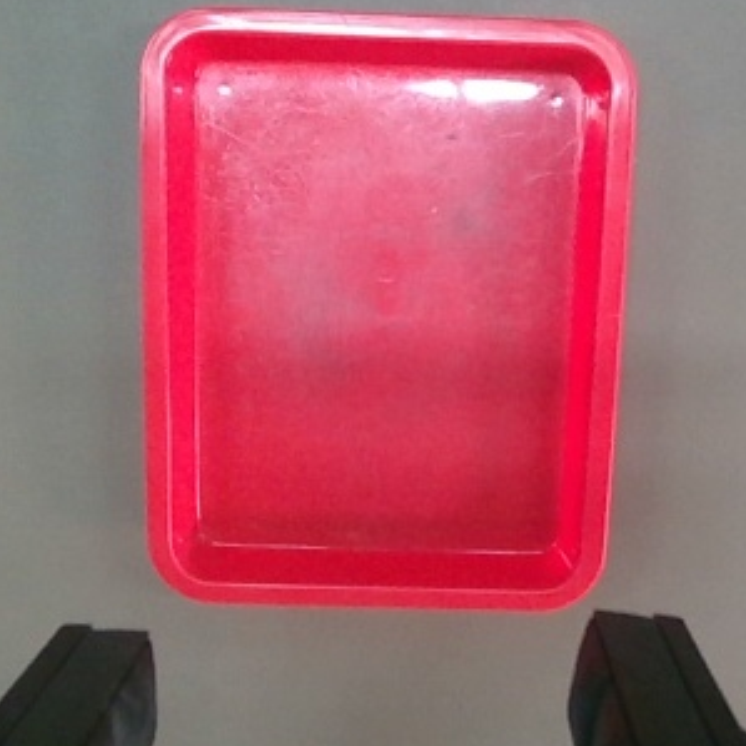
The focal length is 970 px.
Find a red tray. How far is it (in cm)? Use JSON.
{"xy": [385, 198], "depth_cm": 55.0}
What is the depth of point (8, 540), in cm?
58.5
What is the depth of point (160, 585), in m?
0.591
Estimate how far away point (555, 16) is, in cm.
53.6
